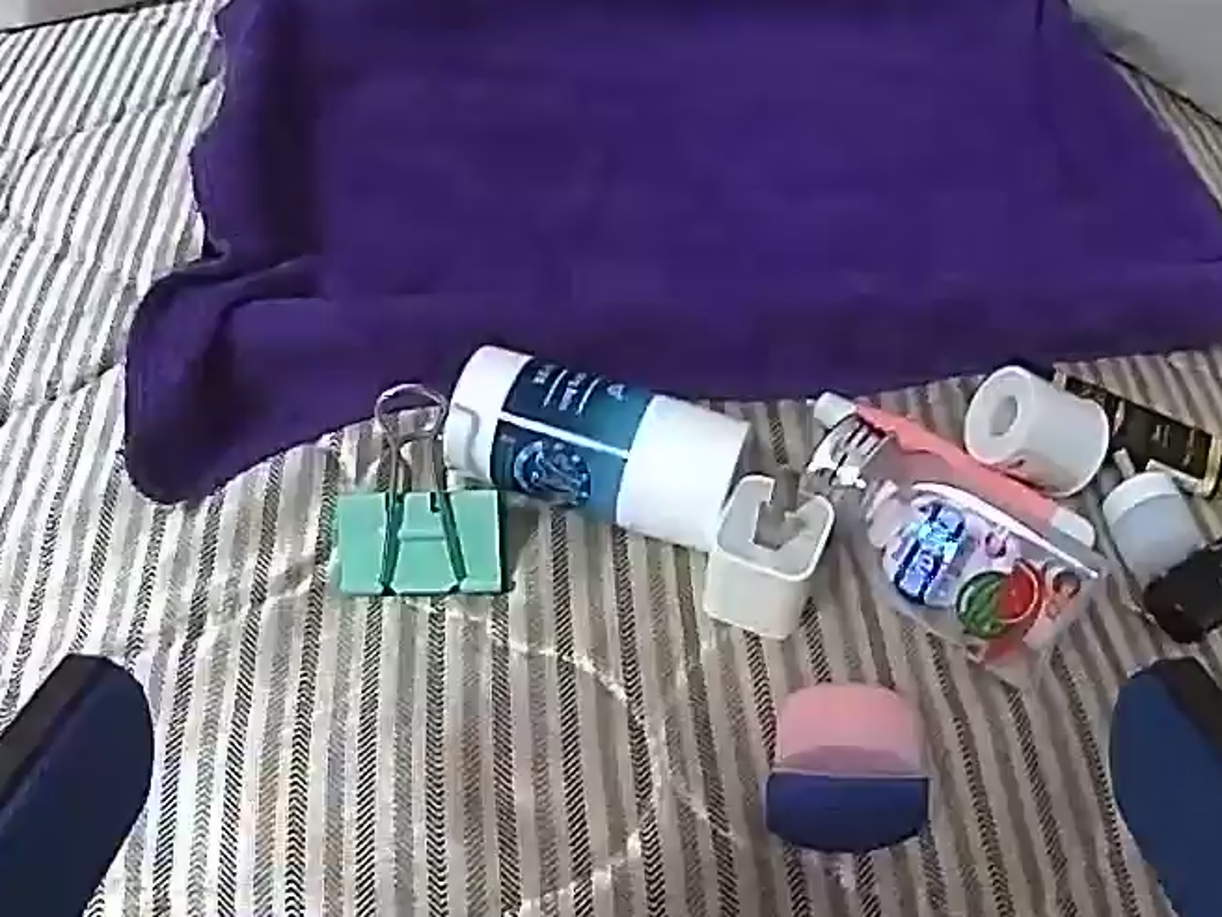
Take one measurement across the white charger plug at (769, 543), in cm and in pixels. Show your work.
Physical span ~ 4.2 cm
Endpoints: (740, 629), (792, 475)
Span in the image = sqrt((792 - 740)**2 + (629 - 475)**2) = 163 px
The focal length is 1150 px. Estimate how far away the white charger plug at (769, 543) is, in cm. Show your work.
Depth = focal length * physical span / span in the image = 1150 * 4.2 / 163 = 29.6 cm
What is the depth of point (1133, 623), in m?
0.291
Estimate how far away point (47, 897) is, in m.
0.078
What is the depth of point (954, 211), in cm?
40.2
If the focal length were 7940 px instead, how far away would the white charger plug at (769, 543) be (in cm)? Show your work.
Depth = focal length * physical span / span in the image = 7940 * 4.2 / 163 = 204.6 cm
